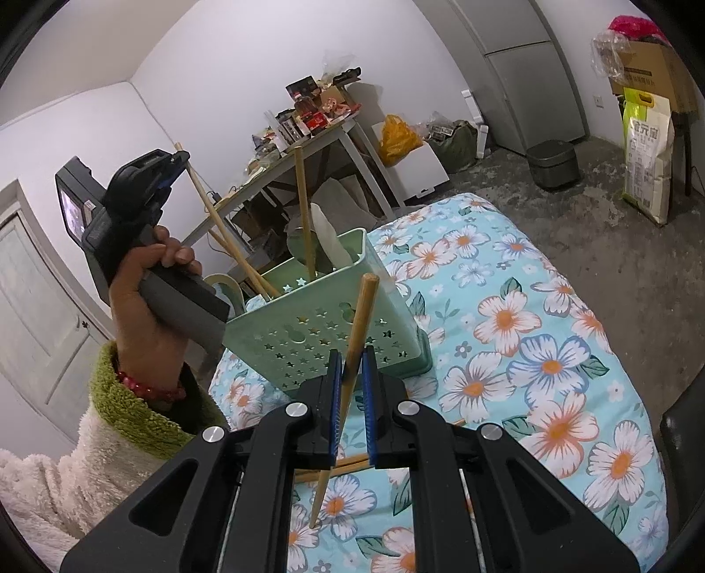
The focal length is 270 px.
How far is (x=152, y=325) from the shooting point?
0.517ft

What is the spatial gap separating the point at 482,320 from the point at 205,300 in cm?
24.7

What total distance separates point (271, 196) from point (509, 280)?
2237 mm

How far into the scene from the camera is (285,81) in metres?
1.65

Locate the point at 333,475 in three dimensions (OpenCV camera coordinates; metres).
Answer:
(-0.014, 0.171, 0.211)

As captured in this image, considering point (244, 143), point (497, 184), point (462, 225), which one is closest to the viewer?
point (462, 225)

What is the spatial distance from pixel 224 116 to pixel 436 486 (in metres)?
2.65

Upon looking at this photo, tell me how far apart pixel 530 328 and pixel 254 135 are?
6.951 ft

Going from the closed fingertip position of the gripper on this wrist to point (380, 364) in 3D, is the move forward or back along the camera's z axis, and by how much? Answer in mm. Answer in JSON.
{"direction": "forward", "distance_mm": 129}

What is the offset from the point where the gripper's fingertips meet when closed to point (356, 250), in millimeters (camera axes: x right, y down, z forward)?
(5, -72, 103)

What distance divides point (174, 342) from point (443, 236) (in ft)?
1.15

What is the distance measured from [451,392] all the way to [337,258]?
5.99 inches

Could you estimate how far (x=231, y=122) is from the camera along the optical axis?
188.5 cm

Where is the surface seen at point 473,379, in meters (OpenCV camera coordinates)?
(0.109, 0.077, 0.212)

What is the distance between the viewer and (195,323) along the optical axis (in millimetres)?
170

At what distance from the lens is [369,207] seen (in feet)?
5.21

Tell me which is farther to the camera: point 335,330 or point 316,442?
point 335,330

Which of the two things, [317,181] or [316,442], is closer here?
[316,442]

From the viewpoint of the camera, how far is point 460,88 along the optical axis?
5.061ft

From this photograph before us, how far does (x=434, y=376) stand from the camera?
0.24 metres

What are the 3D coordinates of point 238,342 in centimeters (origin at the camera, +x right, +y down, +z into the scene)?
(-11.1, 5.2, 25.5)

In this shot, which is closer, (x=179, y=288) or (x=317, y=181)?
(x=179, y=288)

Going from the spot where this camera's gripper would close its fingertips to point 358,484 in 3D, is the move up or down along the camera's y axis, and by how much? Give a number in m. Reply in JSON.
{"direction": "down", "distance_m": 0.132}

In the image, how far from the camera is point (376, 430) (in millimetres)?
73

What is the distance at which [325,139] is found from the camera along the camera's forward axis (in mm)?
867

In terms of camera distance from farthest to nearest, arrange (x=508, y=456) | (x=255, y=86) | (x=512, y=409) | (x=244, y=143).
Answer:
1. (x=244, y=143)
2. (x=255, y=86)
3. (x=512, y=409)
4. (x=508, y=456)

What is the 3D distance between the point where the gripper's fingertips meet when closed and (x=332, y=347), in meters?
0.12
